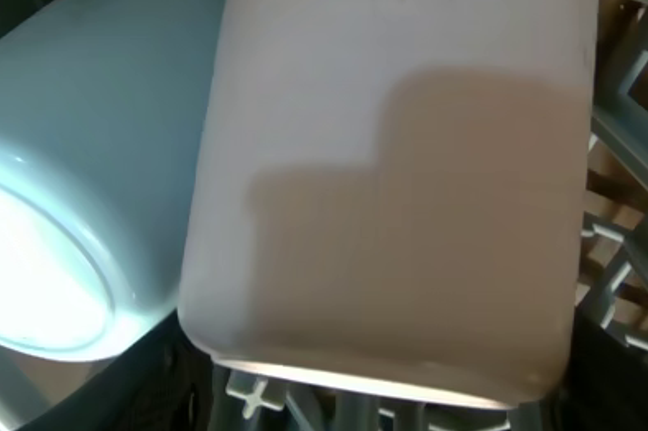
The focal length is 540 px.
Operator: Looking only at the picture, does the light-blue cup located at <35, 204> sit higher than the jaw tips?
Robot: yes
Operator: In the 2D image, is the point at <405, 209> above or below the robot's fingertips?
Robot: above
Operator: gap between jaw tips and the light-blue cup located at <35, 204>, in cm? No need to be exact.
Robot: 6cm
